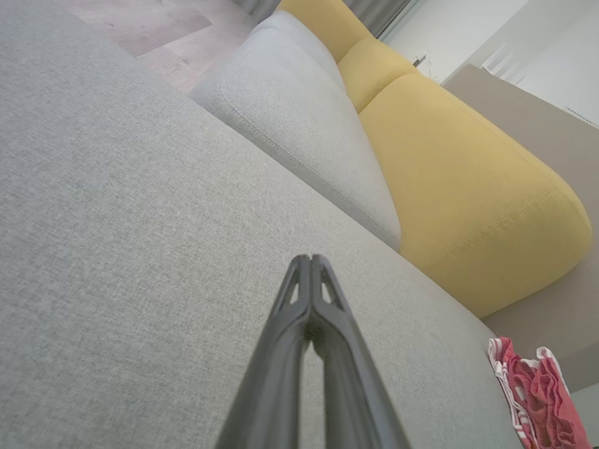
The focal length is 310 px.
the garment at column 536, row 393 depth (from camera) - 37cm
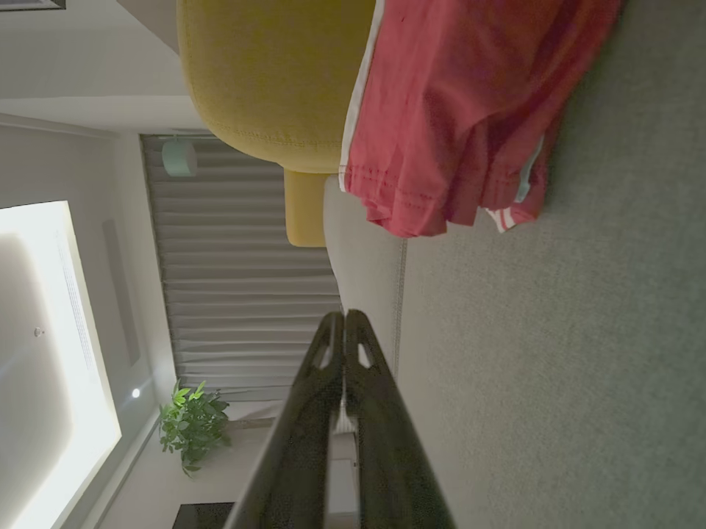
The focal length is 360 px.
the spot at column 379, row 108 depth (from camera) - 22cm
